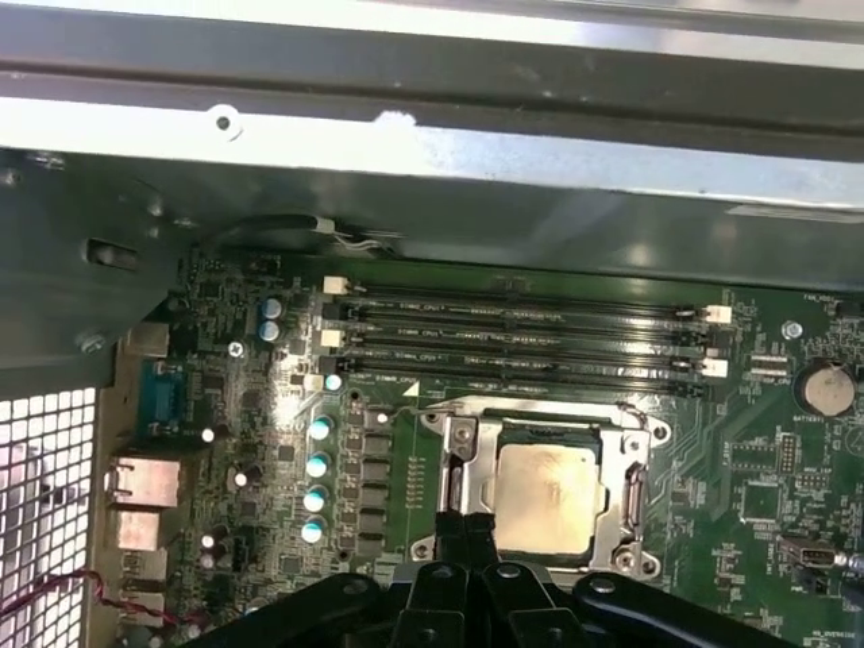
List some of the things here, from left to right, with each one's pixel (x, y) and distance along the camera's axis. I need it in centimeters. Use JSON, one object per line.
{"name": "red cable", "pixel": [51, 582], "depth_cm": 16.3}
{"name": "cylindrical capacitor", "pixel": [209, 558], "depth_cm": 20.9}
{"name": "cylindrical capacitor", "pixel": [216, 533], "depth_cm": 21.2}
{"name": "cylindrical capacitor", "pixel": [219, 432], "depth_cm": 21.9}
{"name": "black cable", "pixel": [222, 235], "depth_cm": 16.2}
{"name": "cylindrical capacitor", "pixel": [251, 475], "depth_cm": 21.6}
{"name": "cylindrical capacitor", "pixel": [269, 331], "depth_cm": 21.1}
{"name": "cylindrical capacitor", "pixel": [272, 308], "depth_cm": 21.2}
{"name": "green motherboard", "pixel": [311, 378], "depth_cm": 21.9}
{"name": "cylindrical capacitor", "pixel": [313, 528], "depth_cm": 21.1}
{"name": "cylindrical capacitor", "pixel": [315, 500], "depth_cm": 21.1}
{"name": "cylindrical capacitor", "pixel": [319, 463], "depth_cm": 21.1}
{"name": "cylindrical capacitor", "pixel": [319, 429], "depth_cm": 21.2}
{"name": "black RAM slot", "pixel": [388, 321], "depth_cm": 21.8}
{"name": "black RAM slot", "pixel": [417, 296], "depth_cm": 21.8}

